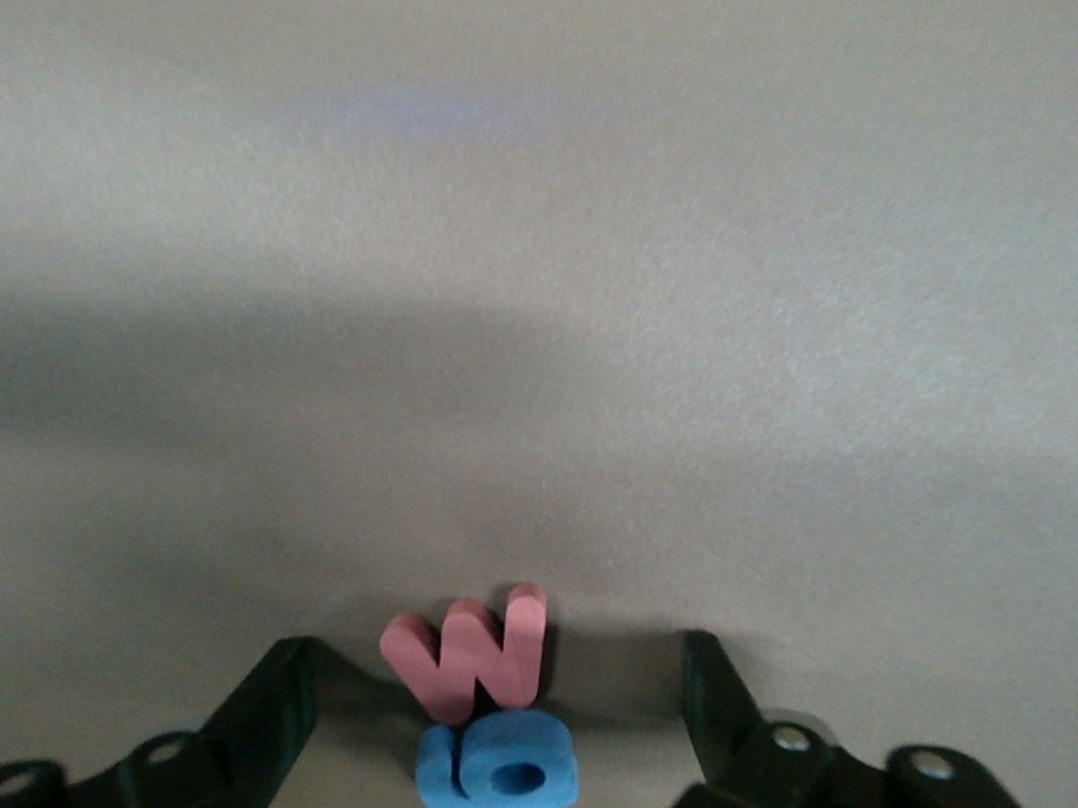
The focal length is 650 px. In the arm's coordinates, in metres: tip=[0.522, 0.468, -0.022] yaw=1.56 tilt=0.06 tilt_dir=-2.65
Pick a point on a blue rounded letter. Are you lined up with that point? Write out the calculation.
Blue rounded letter: pixel (499, 768)
Spot straight below the gripper: (499, 643)
Error right in the image ≈ 0.001 m
Error up in the image ≈ -0.017 m
Image right, in the arm's axes = (cos(yaw), sin(yaw)) = (cos(1.56), sin(1.56)) = (0.011, 1.000)
Image up, in the arm's axes = (-sin(yaw), cos(yaw)) = (-1.000, 0.011)
Move = error right × image right + error up × image up = 0.001 × (0.011, 1.000) + (-0.017) × (-1.000, 0.011) = (0.017, 0.001) m
New position = tip + move = (0.522, 0.468) + (0.017, 0.001) = (0.539, 0.469) m
Length of the move = √(0.017² + 0.001²) = 0.017 m
Lined up (within 0.02 m)? 0.017 < 0.02, so yes
